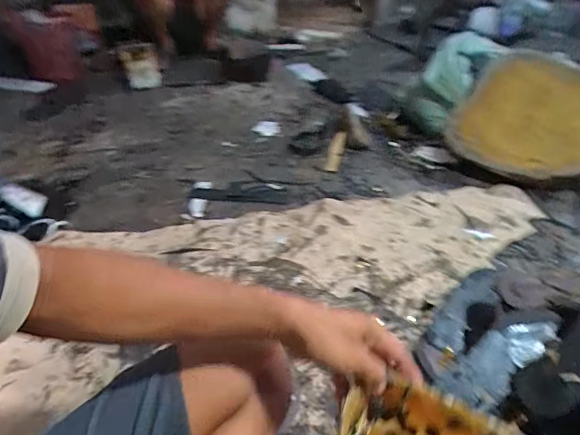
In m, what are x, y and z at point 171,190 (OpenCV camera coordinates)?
(-0.348, -0.080, 1.238)

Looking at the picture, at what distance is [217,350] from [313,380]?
0.984 ft

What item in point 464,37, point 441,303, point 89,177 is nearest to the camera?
point 441,303

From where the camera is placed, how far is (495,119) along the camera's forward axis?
114.5 cm

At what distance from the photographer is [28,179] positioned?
3.905 ft

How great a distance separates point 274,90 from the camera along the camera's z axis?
1.728 m

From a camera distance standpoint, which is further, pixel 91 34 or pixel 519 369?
pixel 91 34

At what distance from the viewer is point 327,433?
60.7 cm

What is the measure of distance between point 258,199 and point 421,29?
5.259 ft

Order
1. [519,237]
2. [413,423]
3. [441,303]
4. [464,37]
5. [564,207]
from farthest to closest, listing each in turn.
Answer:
[464,37], [564,207], [519,237], [441,303], [413,423]

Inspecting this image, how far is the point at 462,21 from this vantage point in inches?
75.75

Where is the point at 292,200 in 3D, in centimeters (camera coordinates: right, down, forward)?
(0.8, -4.7, 116.0)

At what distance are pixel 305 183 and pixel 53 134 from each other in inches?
45.02

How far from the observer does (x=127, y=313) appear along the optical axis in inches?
14.47

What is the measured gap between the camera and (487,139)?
3.807ft

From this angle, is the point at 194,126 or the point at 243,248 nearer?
the point at 243,248

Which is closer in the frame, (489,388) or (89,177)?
(489,388)

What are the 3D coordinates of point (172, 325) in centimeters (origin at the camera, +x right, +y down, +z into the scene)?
(-10.5, 9.8, 37.7)

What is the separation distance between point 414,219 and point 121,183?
0.834 meters

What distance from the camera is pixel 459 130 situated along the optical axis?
116.2 cm

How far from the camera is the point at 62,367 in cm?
72.5

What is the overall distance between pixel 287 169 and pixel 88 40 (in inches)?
67.98

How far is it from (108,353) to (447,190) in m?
0.962
